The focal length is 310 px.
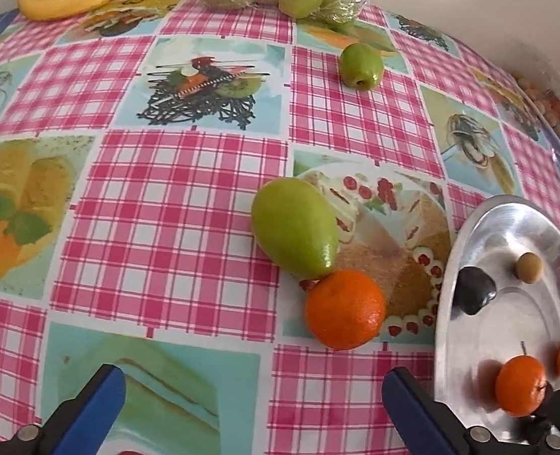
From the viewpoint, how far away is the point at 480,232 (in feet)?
0.565

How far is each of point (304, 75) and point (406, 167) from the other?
10.8cm

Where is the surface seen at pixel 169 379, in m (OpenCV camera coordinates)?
(-0.051, 0.071, 0.126)

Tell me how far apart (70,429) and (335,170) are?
0.188m

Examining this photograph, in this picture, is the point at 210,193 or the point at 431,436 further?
the point at 210,193

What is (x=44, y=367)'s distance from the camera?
4.44 inches

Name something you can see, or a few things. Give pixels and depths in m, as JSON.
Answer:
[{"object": "orange", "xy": [345, 310], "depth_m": 0.125}, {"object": "green mango", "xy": [294, 234], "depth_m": 0.134}, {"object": "green fruit", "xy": [360, 65], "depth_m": 0.213}, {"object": "plate", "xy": [498, 224], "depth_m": 0.184}]

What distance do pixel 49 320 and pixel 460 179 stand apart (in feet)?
0.971

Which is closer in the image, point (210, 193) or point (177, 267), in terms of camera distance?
point (177, 267)

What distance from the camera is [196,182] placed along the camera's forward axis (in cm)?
17.4

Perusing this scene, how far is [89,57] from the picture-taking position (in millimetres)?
214

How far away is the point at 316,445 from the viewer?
124 mm

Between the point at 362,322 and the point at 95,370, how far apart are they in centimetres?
12.9

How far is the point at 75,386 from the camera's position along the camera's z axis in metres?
0.113

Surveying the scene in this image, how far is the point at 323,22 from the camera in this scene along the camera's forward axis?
11.11 inches

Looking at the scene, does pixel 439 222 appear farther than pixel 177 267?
Yes

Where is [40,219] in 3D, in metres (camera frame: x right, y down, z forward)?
(-0.143, -0.011, 0.147)

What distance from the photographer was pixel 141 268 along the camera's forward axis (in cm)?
14.6
